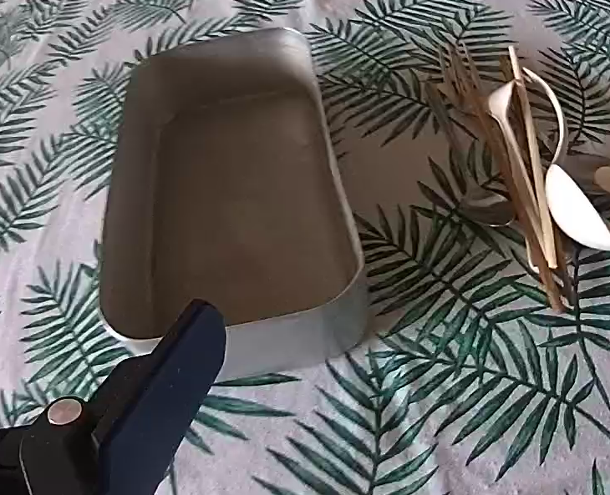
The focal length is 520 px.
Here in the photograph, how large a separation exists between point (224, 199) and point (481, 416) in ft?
0.624

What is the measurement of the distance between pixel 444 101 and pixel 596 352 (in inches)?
7.90

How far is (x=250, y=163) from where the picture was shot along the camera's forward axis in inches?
12.84

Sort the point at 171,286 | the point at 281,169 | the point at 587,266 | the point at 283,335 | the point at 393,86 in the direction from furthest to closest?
the point at 393,86, the point at 281,169, the point at 171,286, the point at 587,266, the point at 283,335

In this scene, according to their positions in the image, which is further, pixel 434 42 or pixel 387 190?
pixel 434 42

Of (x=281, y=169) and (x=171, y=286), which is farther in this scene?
(x=281, y=169)

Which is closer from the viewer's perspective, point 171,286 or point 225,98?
point 171,286

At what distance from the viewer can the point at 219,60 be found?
33.5 centimetres

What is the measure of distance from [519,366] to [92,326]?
0.748ft

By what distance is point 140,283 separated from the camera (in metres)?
0.267

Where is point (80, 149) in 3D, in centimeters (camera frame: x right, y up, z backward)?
(-17.5, 6.6, -36.4)

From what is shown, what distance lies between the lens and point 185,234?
11.91 inches

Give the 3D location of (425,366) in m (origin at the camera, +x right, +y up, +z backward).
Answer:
(0.055, -0.058, -0.236)

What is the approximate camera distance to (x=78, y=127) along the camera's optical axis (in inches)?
14.95

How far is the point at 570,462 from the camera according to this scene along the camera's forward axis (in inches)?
7.69

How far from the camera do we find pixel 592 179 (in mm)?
278

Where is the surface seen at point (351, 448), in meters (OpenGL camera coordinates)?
(0.017, -0.092, -0.221)

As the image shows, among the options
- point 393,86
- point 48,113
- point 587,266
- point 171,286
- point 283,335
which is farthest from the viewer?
point 48,113

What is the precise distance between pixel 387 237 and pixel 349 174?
0.052m

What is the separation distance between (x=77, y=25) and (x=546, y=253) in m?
0.508

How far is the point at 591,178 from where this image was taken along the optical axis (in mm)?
279

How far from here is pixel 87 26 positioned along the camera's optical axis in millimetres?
479

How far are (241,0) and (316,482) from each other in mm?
422
